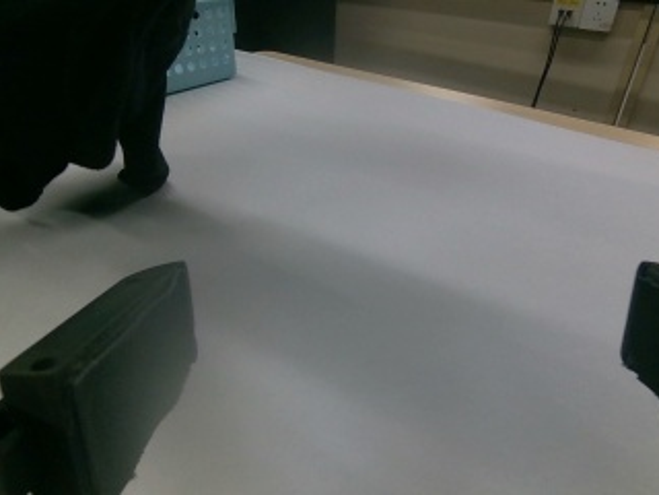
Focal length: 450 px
Question: How far is the spot at (227, 434) from me, looking through this camera? Reply in plain English.
Answer: The depth is 0.163 meters.

Question: Work out whether the spot at (359, 159) or the spot at (550, 339) is the more distant one. Reply in plain English.
Answer: The spot at (359, 159) is the farther one.

Question: Estimate depth: the spot at (285, 118). Reply in plain English.
Answer: Its depth is about 0.420 meters.

